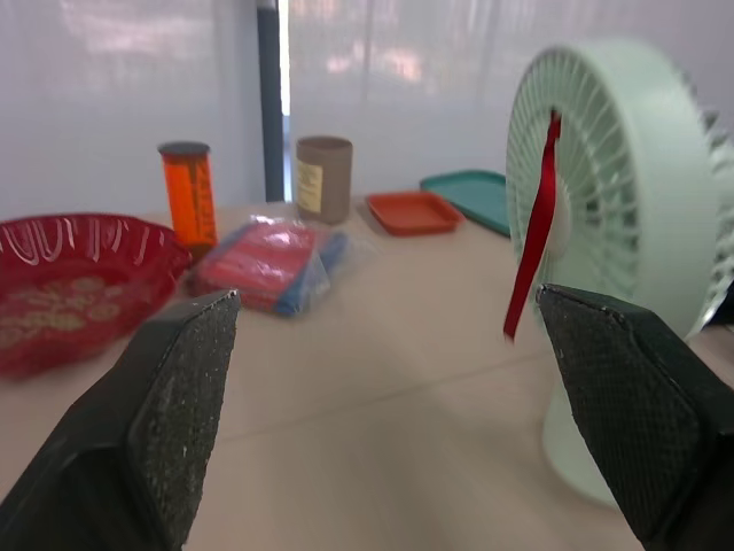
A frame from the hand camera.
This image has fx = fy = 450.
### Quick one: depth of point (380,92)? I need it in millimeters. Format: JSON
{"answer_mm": 863}

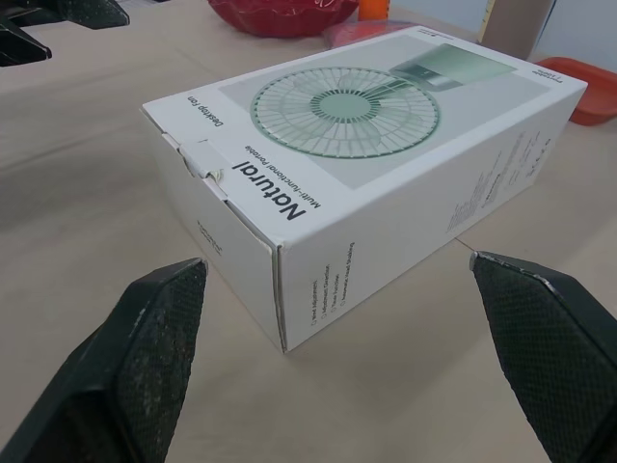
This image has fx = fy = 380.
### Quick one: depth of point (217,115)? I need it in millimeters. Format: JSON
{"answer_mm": 220}

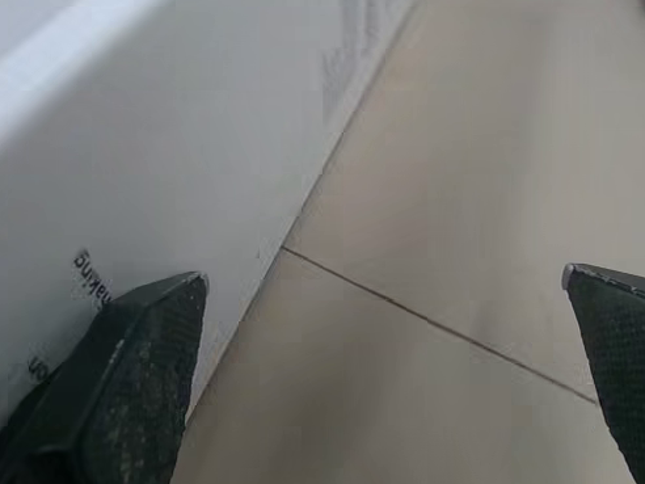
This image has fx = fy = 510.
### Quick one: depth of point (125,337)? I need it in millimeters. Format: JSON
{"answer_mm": 69}

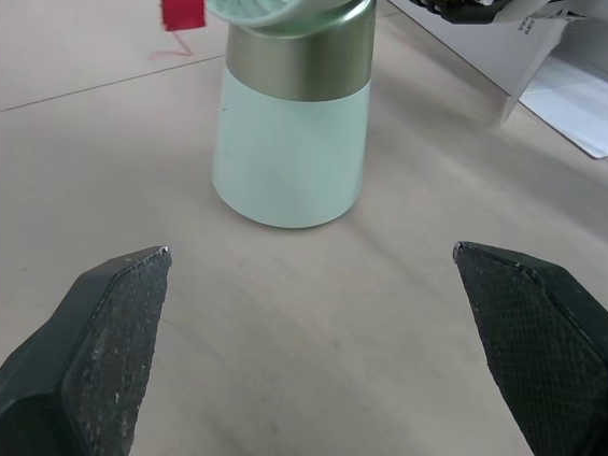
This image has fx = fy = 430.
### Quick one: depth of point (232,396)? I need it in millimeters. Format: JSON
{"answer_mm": 160}

